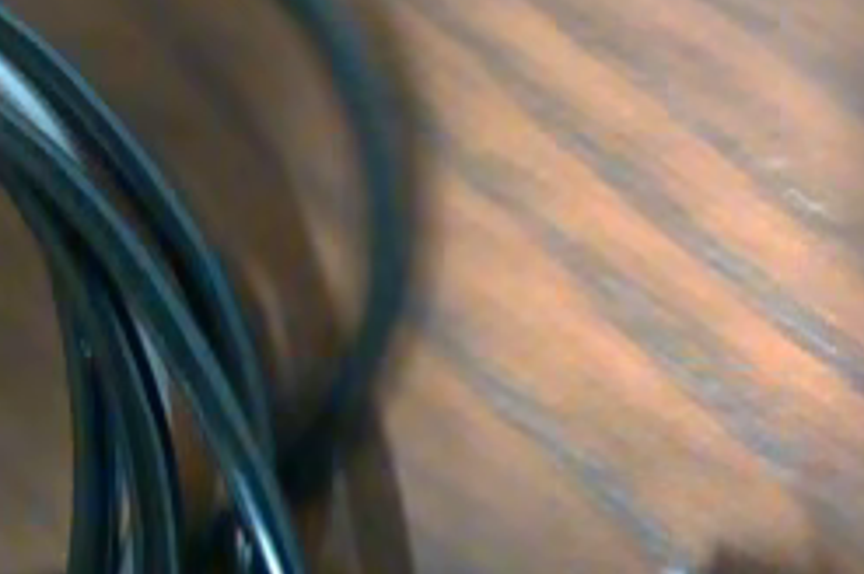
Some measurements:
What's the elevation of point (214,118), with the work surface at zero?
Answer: Relative to the work surface, the height of point (214,118) is 0.0 inches.
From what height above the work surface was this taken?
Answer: The lens's height over the work surface is 4.1 inches.
